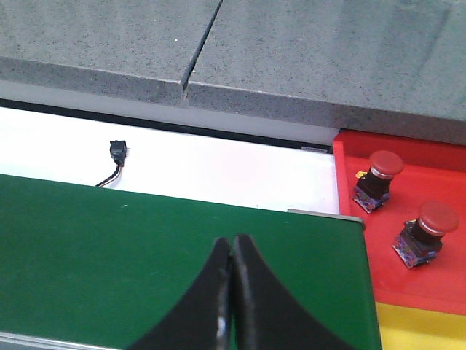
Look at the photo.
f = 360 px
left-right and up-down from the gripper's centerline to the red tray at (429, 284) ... Right: 20.9 cm / down: 18.4 cm
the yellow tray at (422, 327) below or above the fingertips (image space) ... Below
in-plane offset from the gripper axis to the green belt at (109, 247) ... Left: 11.2 cm / down: 11.0 cm
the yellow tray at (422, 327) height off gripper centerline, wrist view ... Down: 19.8 cm
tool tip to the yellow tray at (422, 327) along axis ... 17.7 cm
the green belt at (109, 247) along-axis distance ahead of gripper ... 17.7 cm
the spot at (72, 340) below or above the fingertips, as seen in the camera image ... Below
